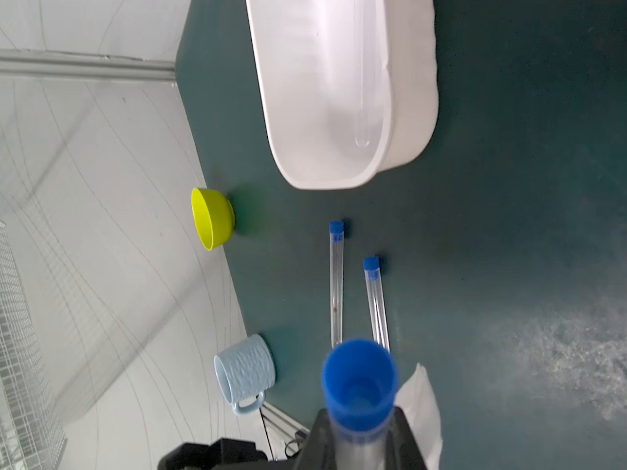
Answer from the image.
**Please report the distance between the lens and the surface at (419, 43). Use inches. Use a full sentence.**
Seen from the camera, the surface at (419, 43) lies at a depth of 8.0 in.

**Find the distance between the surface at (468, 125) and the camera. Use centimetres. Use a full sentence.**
The surface at (468, 125) lies at roughly 21.4 cm from the camera.

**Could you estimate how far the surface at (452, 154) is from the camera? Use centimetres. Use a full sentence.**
From where the picture was taken, the surface at (452, 154) is about 22.9 cm away.

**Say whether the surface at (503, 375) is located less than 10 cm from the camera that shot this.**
No.

